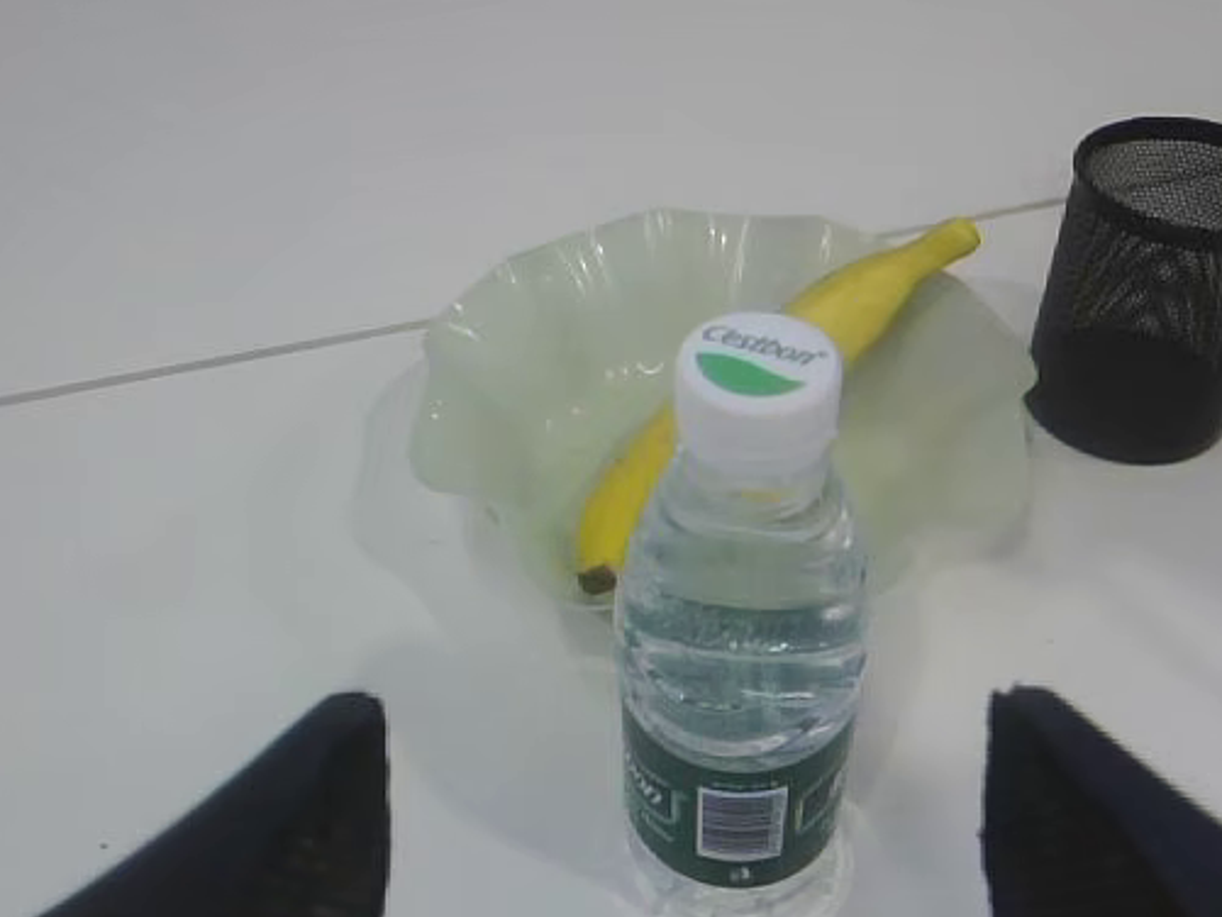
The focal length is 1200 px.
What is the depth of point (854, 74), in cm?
70.4
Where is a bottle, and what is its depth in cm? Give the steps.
Pixel: (742, 584)
Edges: (615, 627), (862, 627)
Size in pixels = 862 - 615 = 247 px
Real size: about 5.4 cm
Distance from the camera = focal length * real size / size in pixels = 1200 * 5.4 / 247 = 26.2 cm
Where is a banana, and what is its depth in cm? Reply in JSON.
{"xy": [862, 296], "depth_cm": 44.7}
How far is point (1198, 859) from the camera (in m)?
0.085
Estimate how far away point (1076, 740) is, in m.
0.104
